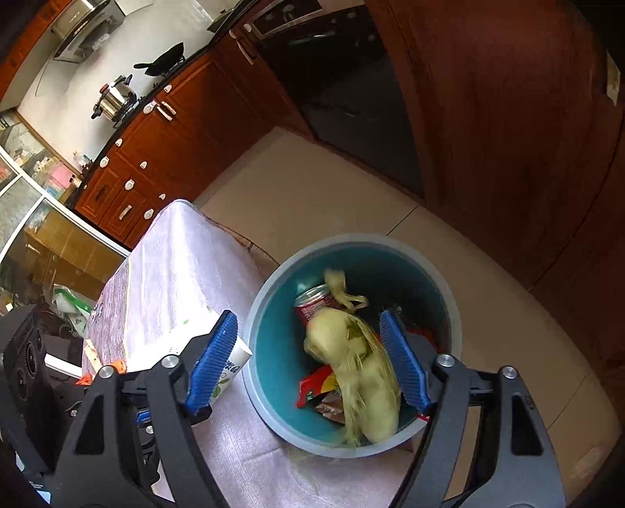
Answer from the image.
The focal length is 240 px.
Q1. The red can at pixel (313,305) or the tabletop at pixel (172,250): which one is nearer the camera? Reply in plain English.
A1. Looks like the red can.

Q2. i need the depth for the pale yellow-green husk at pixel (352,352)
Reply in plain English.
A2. Its depth is about 0.225 m.

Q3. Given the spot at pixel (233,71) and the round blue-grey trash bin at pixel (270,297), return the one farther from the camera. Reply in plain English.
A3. The spot at pixel (233,71) is deeper.

